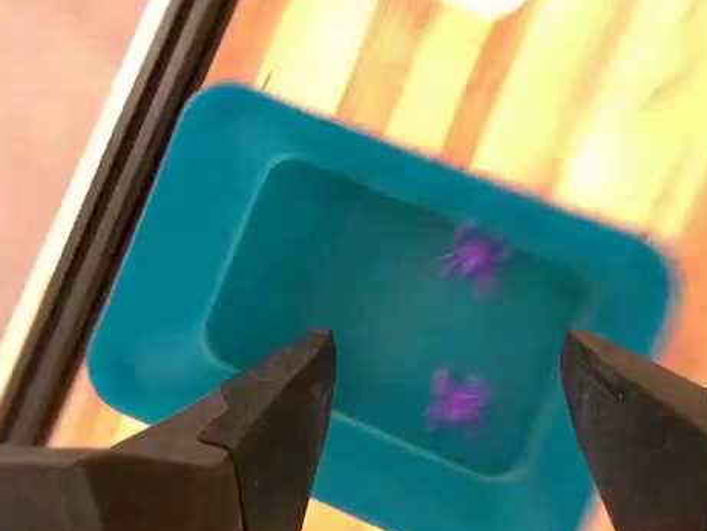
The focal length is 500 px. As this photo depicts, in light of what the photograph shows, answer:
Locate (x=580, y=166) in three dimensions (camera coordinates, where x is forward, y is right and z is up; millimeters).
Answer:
(216, 103, 45)

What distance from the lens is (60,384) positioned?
25.6 cm

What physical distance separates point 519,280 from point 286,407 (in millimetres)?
166

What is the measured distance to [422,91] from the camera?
0.756 feet

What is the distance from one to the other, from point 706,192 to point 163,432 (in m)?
0.235

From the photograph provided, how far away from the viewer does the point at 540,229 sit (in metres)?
0.193

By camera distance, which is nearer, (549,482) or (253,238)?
(549,482)

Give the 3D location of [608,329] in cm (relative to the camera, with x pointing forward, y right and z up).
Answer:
(19.5, 10.5, -2.6)

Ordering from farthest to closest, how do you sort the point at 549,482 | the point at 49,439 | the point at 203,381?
the point at 49,439, the point at 203,381, the point at 549,482

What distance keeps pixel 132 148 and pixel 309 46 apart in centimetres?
9.7

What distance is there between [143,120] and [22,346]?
0.387 ft

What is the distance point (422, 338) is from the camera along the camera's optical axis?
0.224 meters

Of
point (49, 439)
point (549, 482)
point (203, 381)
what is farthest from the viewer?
point (49, 439)

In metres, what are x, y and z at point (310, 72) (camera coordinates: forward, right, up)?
(0.240, -0.020, 0.092)

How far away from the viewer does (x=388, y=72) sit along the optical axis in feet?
0.766

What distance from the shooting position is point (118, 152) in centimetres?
24.8

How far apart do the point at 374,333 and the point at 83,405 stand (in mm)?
147

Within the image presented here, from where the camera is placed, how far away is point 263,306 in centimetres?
23.8

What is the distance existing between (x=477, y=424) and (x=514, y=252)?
0.079 m

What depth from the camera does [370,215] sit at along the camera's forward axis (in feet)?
0.754

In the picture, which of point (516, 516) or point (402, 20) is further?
point (402, 20)

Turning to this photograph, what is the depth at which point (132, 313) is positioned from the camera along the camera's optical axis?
7.62 inches
